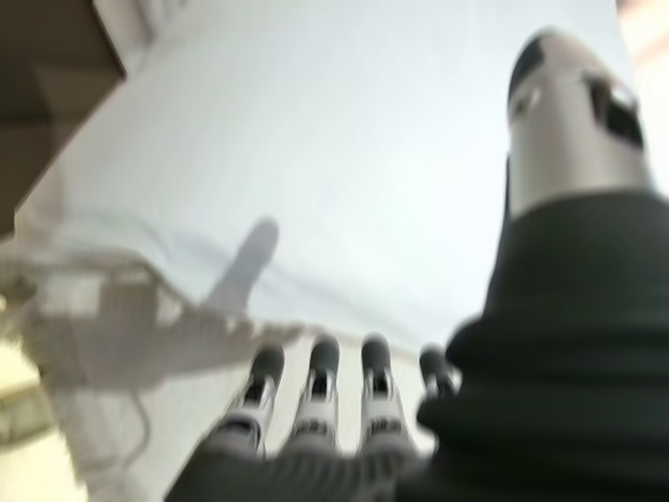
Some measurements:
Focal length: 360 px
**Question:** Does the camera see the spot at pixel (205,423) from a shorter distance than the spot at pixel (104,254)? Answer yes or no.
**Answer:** No.

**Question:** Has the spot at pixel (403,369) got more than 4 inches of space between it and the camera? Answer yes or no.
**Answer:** Yes.

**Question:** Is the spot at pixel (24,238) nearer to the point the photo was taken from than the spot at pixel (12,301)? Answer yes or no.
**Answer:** Yes.

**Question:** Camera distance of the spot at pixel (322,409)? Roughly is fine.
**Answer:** Approximately 4 inches.

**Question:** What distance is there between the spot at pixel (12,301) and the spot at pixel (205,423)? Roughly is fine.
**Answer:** Straight line: 8 inches.

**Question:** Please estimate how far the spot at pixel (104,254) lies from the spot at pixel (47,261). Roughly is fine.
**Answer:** Looks like 2 inches.

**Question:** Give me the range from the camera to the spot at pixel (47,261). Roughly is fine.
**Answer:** The depth is 10 inches.

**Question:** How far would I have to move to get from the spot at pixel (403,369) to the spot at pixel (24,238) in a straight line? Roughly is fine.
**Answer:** Just about 11 inches.

